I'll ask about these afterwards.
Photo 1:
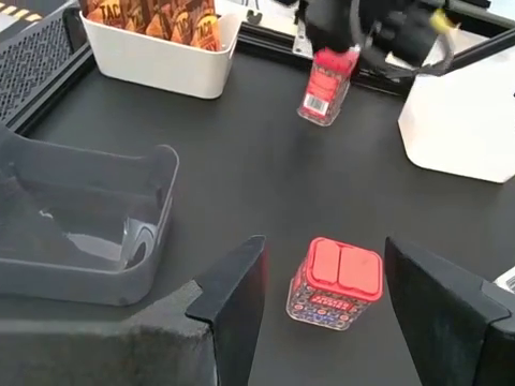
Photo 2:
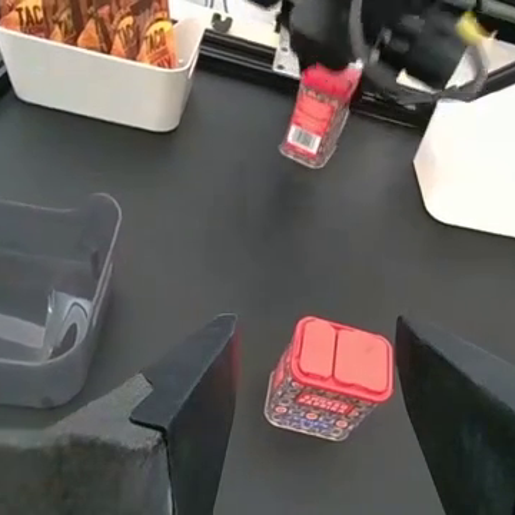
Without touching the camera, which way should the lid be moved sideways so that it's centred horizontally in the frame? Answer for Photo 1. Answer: Left.
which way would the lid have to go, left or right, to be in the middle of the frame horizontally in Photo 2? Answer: Left.
